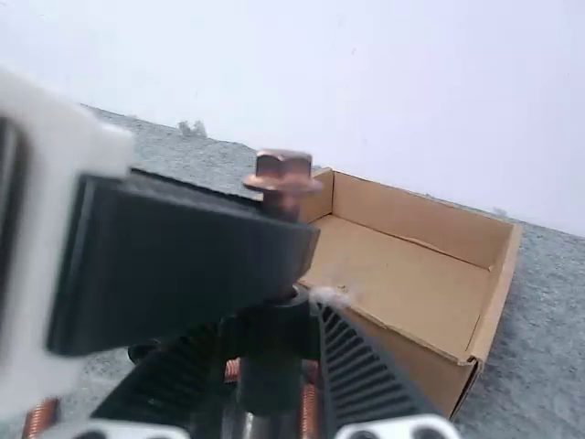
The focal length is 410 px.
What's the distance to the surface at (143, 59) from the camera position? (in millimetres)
526
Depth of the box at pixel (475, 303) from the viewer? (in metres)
0.263
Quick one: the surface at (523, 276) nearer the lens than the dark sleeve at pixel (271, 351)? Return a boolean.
False
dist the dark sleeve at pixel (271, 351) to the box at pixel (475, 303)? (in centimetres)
19.2
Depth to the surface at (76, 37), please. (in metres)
0.562
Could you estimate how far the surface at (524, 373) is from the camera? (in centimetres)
21.7
